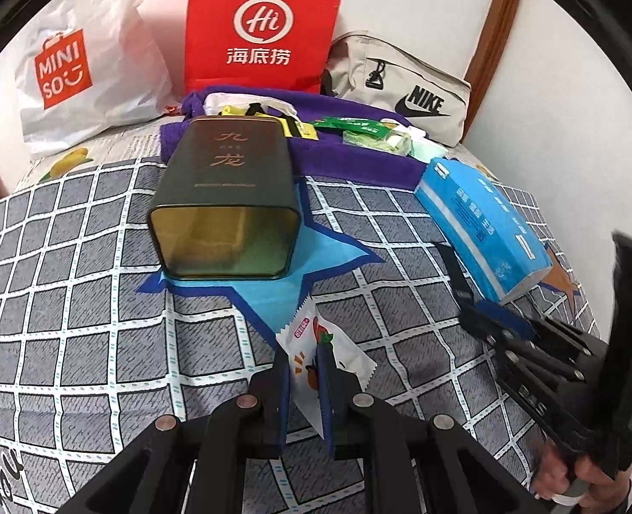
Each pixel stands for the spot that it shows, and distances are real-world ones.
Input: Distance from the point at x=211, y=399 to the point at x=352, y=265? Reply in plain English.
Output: I get 12.9 centimetres.
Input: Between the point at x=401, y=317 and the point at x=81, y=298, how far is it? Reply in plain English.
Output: approx 21.9 centimetres
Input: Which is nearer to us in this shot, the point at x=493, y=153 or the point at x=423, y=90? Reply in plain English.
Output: The point at x=423, y=90 is nearer.
